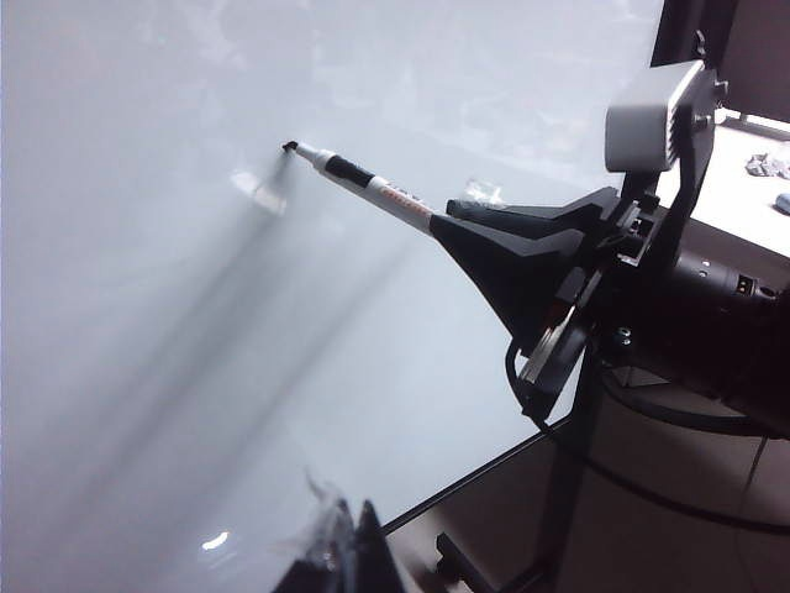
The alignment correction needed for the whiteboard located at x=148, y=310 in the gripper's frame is 143mm to the left and 87mm down.
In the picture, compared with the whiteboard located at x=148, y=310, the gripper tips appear lower.
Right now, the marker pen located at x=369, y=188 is 236mm from the gripper tips.
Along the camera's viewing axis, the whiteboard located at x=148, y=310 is 329mm out.
